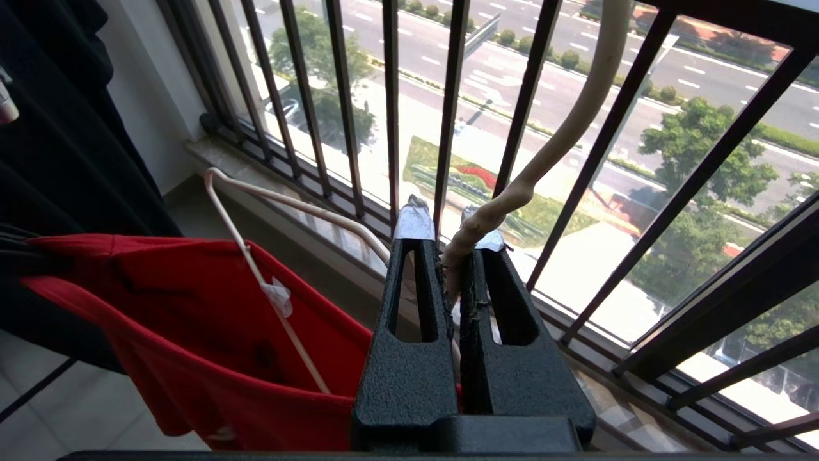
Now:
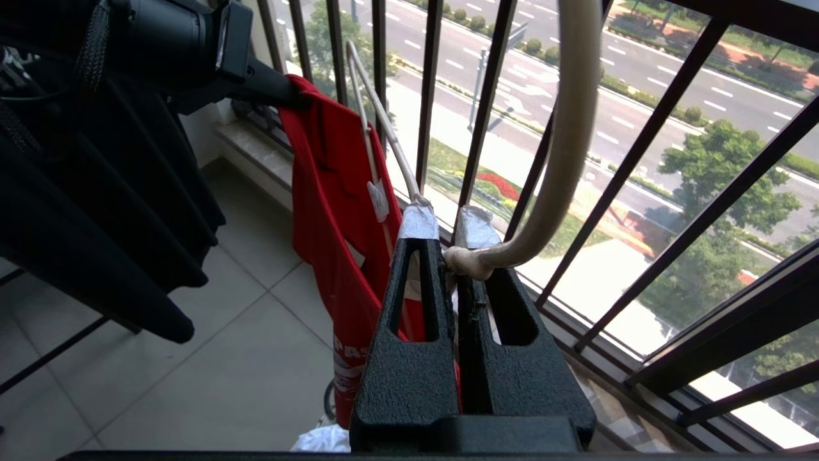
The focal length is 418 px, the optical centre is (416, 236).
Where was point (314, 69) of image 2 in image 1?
[289, 75]
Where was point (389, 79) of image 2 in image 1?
[365, 79]
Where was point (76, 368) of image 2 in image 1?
[60, 403]
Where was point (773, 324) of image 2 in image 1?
[761, 295]
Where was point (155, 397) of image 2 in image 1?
[147, 424]
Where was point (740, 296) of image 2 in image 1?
[727, 270]
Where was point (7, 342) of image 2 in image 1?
out of view
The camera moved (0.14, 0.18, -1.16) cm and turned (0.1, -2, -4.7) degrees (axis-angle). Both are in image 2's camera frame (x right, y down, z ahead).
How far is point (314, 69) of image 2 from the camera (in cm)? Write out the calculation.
In image 1: (289, 75)
Lens distortion: small
Corrected for the turn = (289, 75) rotated by (-0.1, 2, 4.7) degrees = (318, 68)
Parallax in x = 318 - 314 = 4 px, too small to triangulate
Depth by eye ≈ 113.3 cm
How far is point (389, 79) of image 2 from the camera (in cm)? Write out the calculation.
In image 1: (365, 79)
Lens distortion: small
Corrected for the turn = (365, 79) rotated by (-0.1, 2, 4.7) degrees = (393, 77)
Parallax in x = 393 - 389 = 4 px, too small to triangulate
Depth by eye ≈ 94.3 cm
